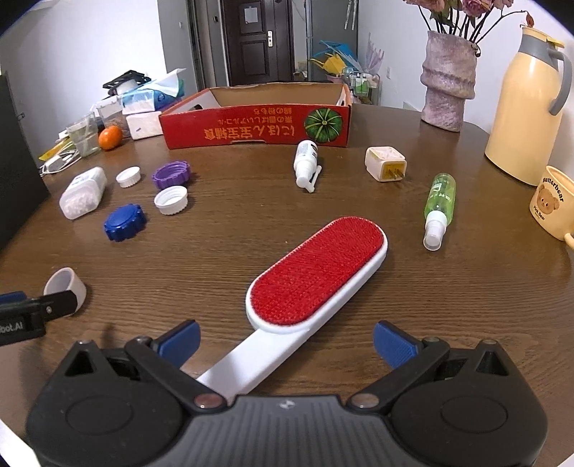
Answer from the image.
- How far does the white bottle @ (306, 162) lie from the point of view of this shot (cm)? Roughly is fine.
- approx. 31 centimetres
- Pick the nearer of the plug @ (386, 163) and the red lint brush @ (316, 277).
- the red lint brush
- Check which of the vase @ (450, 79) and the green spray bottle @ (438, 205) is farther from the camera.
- the vase
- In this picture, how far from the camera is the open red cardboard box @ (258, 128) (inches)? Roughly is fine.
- approx. 15 inches
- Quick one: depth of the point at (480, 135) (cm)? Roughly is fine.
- approx. 51 centimetres
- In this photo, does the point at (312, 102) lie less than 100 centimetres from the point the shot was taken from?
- yes
